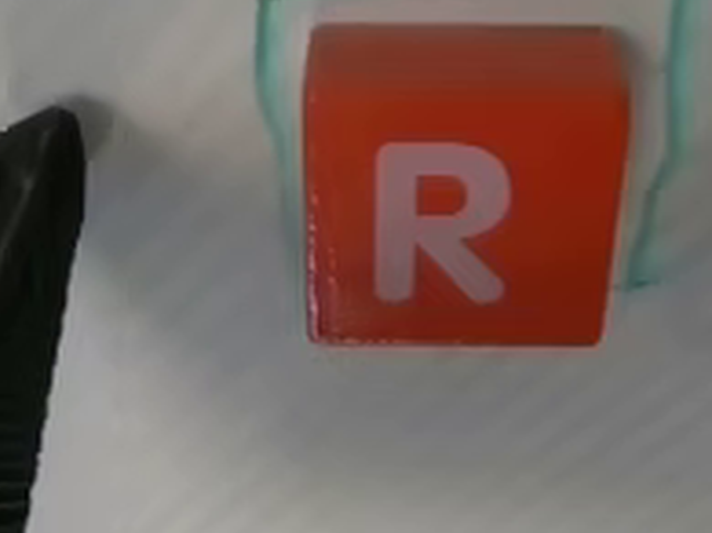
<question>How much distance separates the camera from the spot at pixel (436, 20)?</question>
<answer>about 4.5 in</answer>
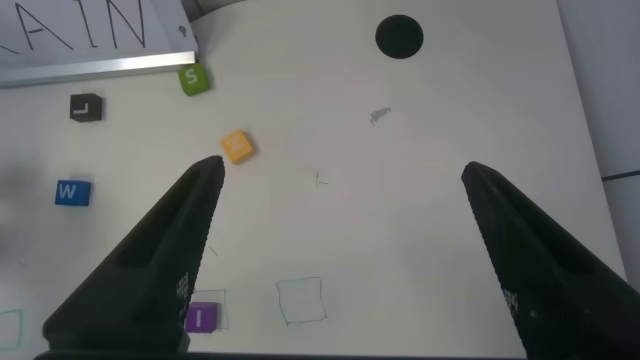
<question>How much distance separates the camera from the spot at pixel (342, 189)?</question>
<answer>about 14.9 in</answer>
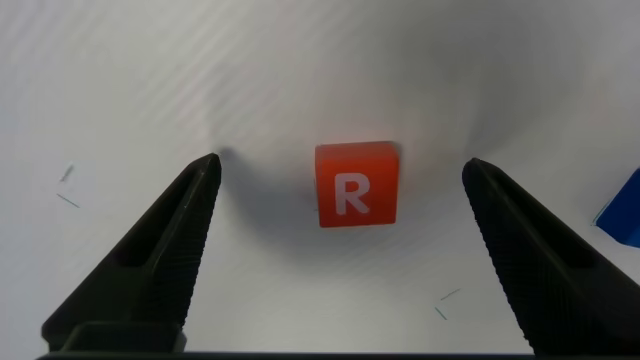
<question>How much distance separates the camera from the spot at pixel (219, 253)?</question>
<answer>about 5.9 in</answer>
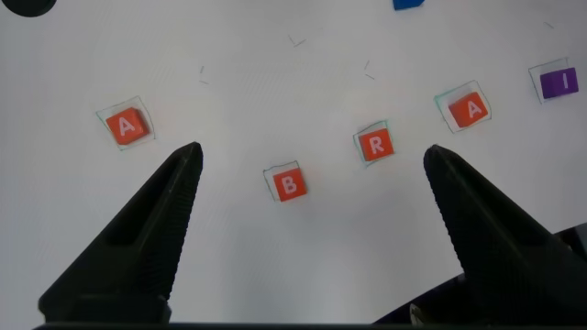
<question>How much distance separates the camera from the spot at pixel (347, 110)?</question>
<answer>about 13.2 in</answer>
